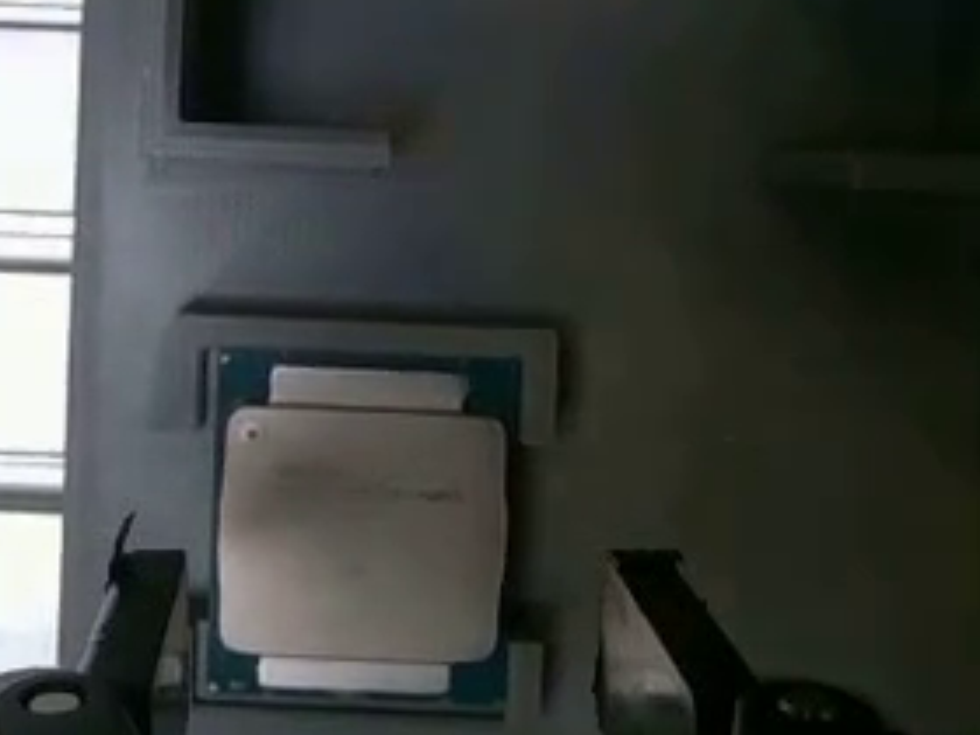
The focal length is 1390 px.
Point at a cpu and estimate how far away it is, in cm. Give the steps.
Pixel: (358, 530)
Edge pixels: (355, 700), (367, 360)
Apparent span = sqrt((367 - 355)**2 + (700 - 360)**2) = 340 px
True span ~ 5.2 cm
Distance = focal length * true span / apparent span = 1390 * 5.2 / 340 = 21.3 cm
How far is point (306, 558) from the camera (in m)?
0.20
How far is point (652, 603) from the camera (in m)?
0.14
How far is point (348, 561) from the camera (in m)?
0.20
